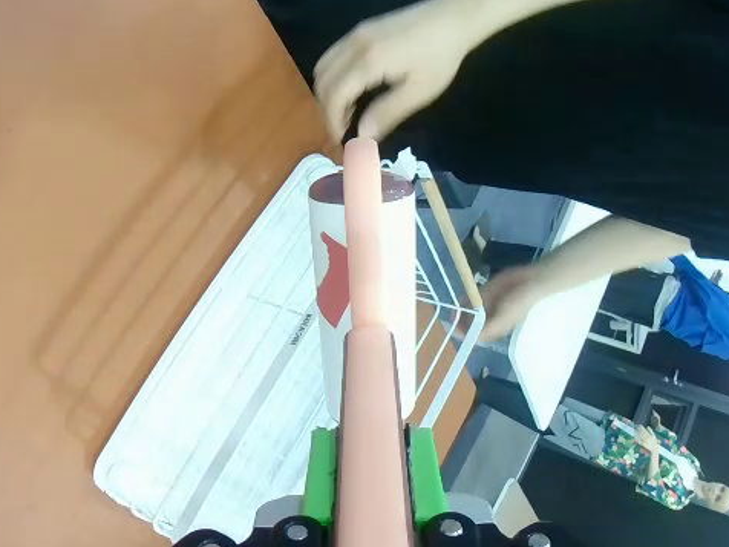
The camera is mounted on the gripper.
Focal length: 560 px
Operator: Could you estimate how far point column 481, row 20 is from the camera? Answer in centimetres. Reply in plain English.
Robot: I'd say 43 cm.
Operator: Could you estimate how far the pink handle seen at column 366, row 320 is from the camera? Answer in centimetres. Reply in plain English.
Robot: I'd say 17 cm.
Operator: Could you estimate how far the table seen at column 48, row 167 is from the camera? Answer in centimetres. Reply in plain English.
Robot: I'd say 38 cm.
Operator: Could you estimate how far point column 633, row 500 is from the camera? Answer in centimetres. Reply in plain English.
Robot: I'd say 377 cm.
